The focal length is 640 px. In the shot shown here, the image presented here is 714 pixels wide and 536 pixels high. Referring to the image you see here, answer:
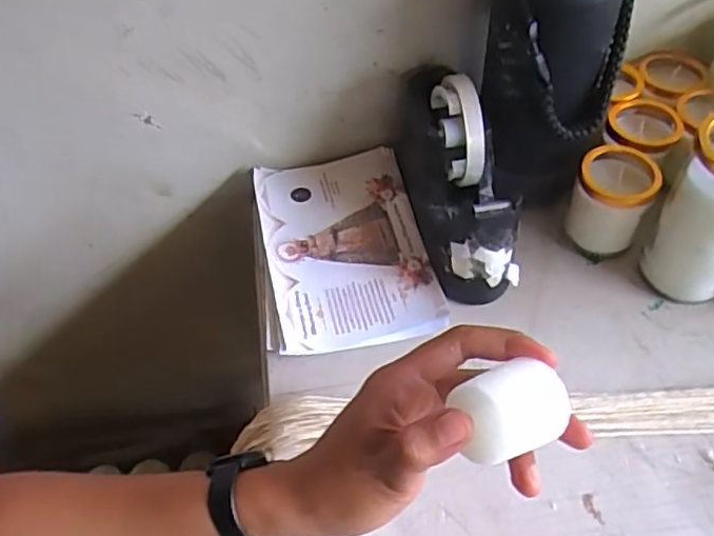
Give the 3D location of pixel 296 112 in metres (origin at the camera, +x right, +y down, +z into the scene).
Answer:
(-0.058, -0.149, 0.605)

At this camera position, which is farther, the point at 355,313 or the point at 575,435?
the point at 355,313

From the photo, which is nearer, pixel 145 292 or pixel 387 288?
pixel 387 288

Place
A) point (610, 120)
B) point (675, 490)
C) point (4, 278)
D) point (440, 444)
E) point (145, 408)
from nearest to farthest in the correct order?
point (440, 444), point (675, 490), point (610, 120), point (4, 278), point (145, 408)

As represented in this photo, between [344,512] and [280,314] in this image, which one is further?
[280,314]

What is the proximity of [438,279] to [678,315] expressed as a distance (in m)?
0.195

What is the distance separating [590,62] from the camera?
49.9 cm

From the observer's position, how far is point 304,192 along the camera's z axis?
63.1 centimetres

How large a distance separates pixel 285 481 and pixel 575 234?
0.341 meters

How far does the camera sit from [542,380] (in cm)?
28.5

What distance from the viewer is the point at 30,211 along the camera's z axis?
65.5 cm

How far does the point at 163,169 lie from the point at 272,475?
397mm

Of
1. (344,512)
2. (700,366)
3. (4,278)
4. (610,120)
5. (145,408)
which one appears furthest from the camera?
(145,408)

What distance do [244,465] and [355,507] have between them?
7.3 cm

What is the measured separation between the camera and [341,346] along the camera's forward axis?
514 millimetres

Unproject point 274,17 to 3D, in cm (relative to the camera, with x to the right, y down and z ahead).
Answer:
(-7.2, -21.9, 55.3)

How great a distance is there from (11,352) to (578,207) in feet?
2.163

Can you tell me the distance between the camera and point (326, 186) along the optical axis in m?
0.638

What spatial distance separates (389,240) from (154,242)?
0.906ft

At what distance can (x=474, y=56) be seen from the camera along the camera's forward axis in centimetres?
59.4

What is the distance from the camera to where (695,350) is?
0.506 meters

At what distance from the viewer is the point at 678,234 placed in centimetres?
48.9

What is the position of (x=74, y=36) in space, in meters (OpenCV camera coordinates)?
(-0.226, -0.185, 0.502)
